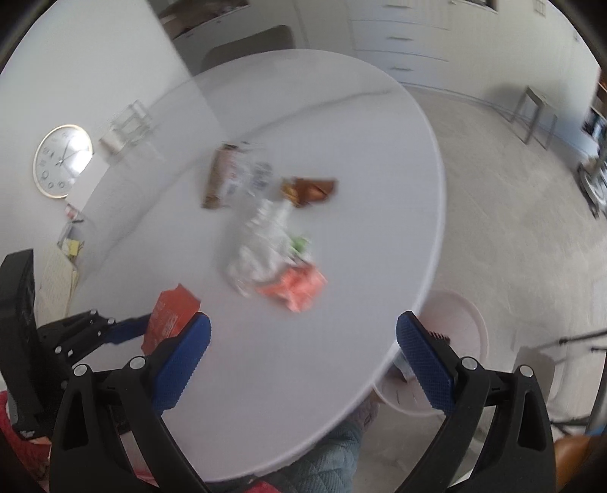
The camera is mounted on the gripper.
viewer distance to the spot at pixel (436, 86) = 1.332 m
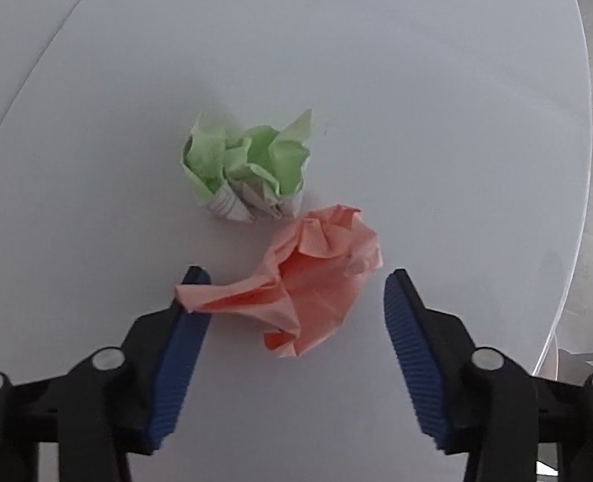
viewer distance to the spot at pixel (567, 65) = 0.154 m
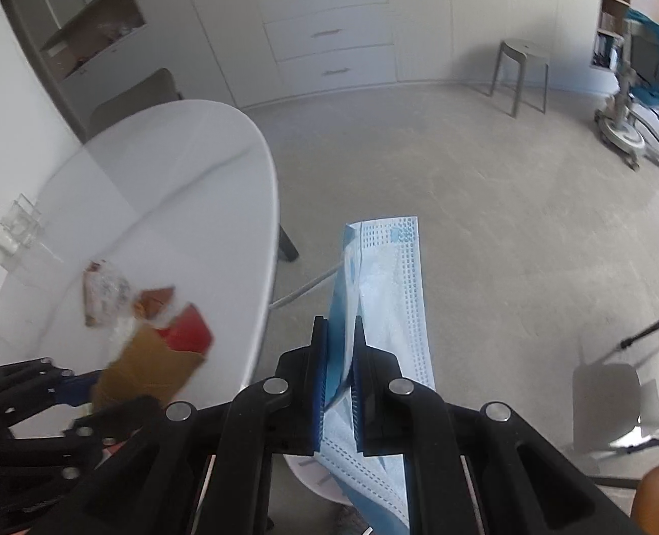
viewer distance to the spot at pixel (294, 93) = 1.888 m
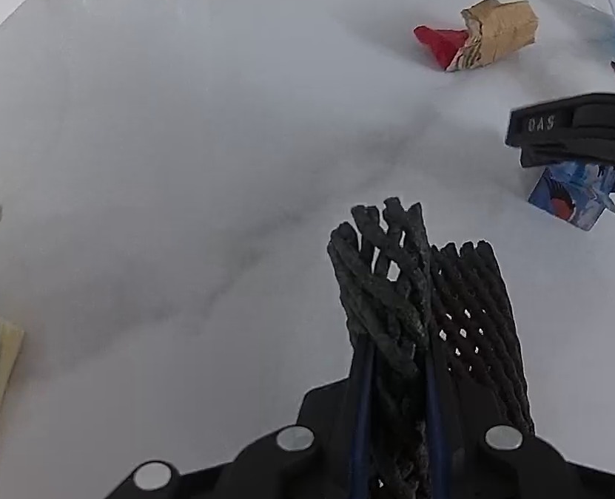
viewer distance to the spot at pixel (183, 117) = 0.295 m
